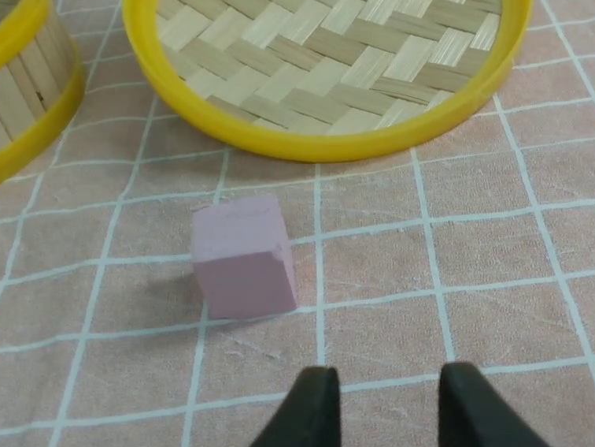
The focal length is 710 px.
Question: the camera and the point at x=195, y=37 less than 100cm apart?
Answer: Yes

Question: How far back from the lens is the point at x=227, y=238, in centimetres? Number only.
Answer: 27.3

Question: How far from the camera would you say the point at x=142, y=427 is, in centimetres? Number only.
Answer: 25.9

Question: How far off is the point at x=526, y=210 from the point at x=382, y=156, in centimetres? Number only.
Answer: 7.8

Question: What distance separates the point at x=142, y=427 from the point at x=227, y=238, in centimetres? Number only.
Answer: 7.4

